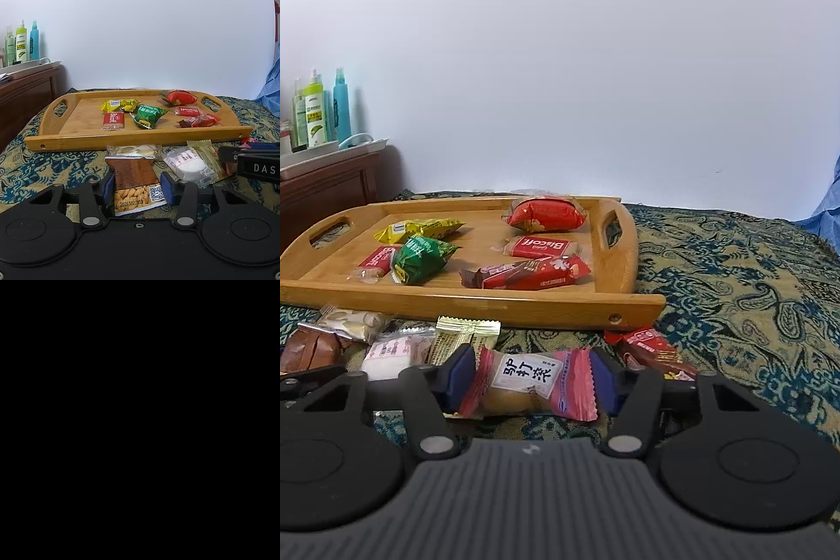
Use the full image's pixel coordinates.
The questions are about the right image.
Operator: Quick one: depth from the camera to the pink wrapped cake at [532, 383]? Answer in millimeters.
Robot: 135
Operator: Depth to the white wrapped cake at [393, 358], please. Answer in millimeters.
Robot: 158
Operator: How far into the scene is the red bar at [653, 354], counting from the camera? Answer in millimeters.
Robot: 170
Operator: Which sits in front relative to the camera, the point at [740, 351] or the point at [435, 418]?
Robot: point at [435, 418]
